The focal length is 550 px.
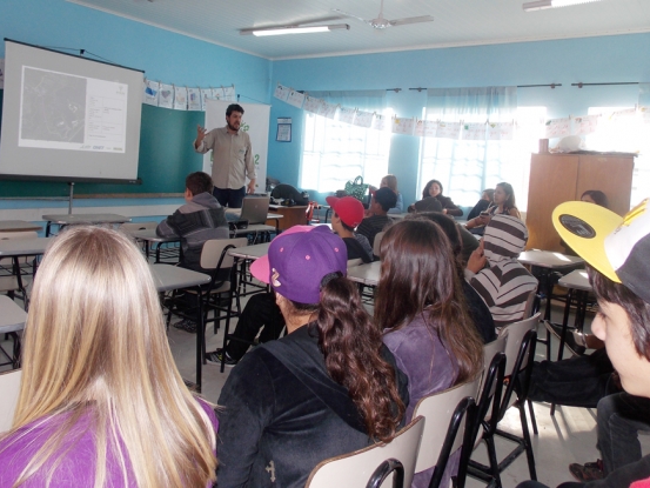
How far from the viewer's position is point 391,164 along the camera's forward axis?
7.95m

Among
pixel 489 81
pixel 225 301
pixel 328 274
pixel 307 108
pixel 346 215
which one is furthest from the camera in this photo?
pixel 307 108

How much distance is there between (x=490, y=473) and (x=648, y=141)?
17.3 feet

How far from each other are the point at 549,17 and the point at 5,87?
5546 mm

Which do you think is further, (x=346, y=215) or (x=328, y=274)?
(x=346, y=215)

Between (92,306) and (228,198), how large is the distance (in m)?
6.08

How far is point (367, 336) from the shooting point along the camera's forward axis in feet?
4.02

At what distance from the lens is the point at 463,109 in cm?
723

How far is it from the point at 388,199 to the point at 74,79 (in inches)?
144

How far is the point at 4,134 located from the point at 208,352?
3.36 m

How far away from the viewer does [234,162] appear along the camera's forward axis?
6717 millimetres

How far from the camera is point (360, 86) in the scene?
8231 millimetres

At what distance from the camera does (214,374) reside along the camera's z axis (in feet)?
11.0

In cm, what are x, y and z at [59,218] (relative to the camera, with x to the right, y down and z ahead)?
(-208, -20, 434)

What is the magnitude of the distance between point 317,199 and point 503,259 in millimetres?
6175

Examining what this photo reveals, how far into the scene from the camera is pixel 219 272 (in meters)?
3.74

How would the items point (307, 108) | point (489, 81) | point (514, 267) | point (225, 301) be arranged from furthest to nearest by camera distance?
point (307, 108) > point (489, 81) > point (225, 301) > point (514, 267)

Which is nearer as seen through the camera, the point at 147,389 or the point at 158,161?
the point at 147,389

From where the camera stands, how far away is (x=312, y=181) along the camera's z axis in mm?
8805

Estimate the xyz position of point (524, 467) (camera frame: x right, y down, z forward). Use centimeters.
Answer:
(93, 103, 251)

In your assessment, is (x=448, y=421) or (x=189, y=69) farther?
(x=189, y=69)

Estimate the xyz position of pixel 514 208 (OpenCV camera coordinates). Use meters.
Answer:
(2.00, -0.37, 5.72)

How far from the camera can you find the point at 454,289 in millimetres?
1692
